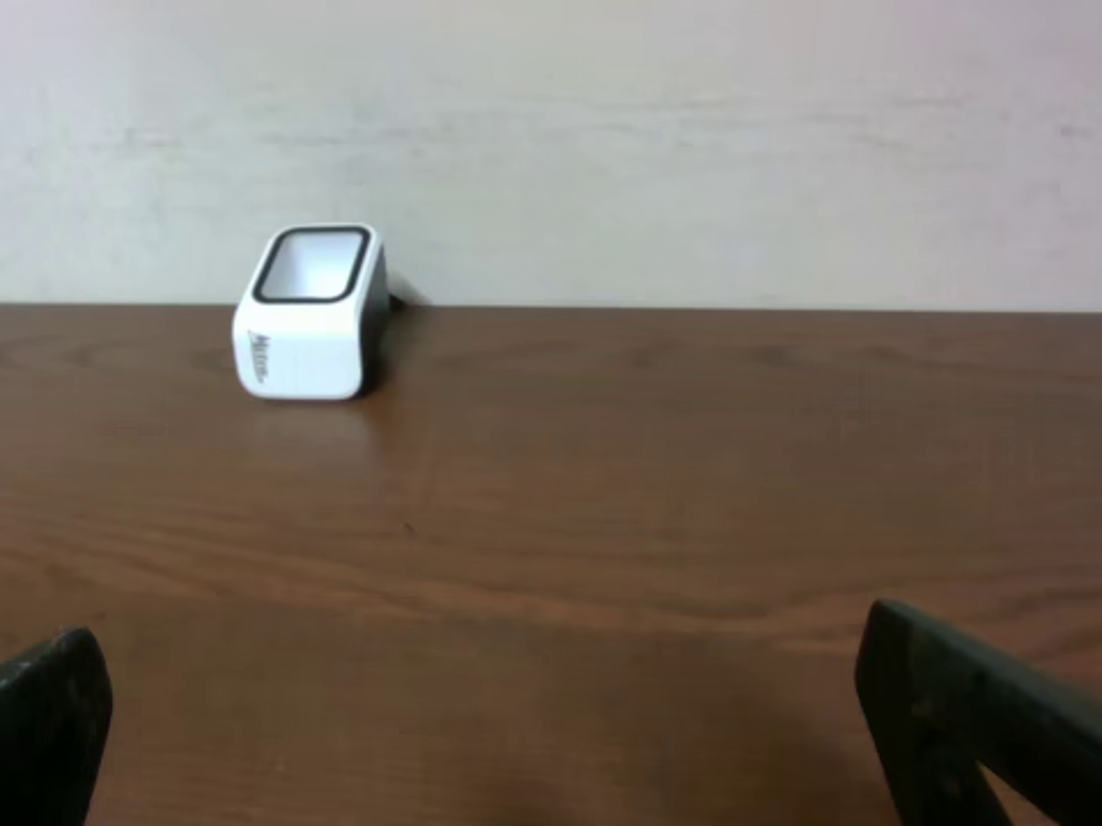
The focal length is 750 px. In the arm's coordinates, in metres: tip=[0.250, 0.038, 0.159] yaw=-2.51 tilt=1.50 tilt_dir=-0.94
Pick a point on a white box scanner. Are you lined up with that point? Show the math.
White box scanner: at (317, 299)
Where the gripper would land if lowered vertically: below the picture
Gap right in the picture ~ -0.103 m
Gap up in the picture ~ 0.389 m
Picture right, in the arm's axes = (cos(yaw), sin(yaw)) = (cos(-2.51), sin(-2.51)) = (-0.807, -0.590)
Picture up, in the arm's axes = (-sin(yaw), cos(yaw)) = (0.590, -0.807)
Move = gap right * picture right + gap up * picture up = -0.103 * (-0.807, -0.590) + 0.389 * (0.590, -0.807) = (0.313, -0.253) m
Target = tip + move = (0.250, 0.038) + (0.313, -0.253) = (0.563, -0.215) m
Length of the move = sqrt(0.313**2 + (-0.253)**2) = 0.402 m
Lined up (within 0.02 m)? 0.402 >= 0.02, so no
